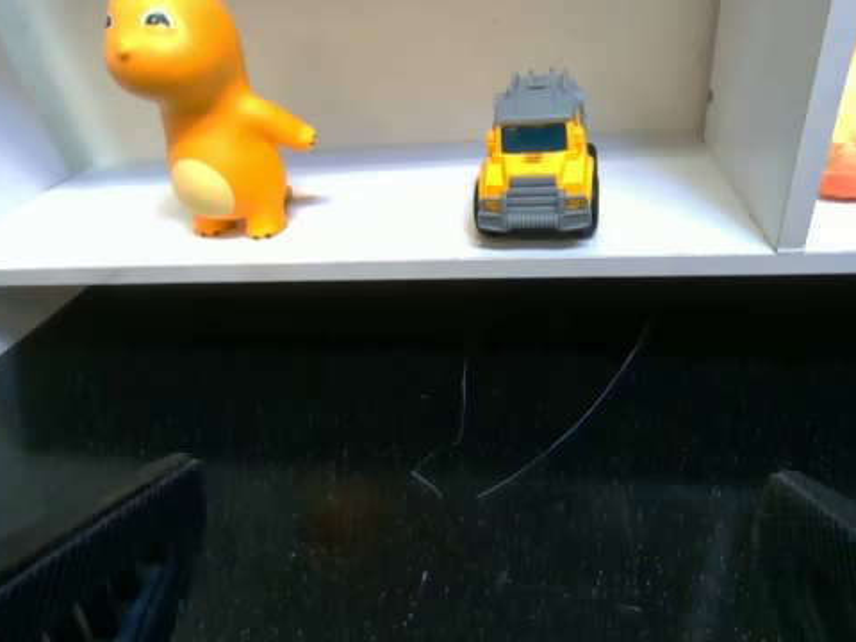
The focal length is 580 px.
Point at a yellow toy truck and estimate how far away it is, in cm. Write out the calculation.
Pixel: (537, 186)
Opposite edges: (535, 74), (535, 232)
Apparent size = 232 - 74 = 158 px
Real size ≈ 8.2 cm
Depth = focal length × real size / apparent size = 580 × 8.2 / 158 = 30.1 cm
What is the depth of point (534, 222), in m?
0.287
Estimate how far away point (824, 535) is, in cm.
8.0
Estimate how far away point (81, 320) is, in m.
0.477
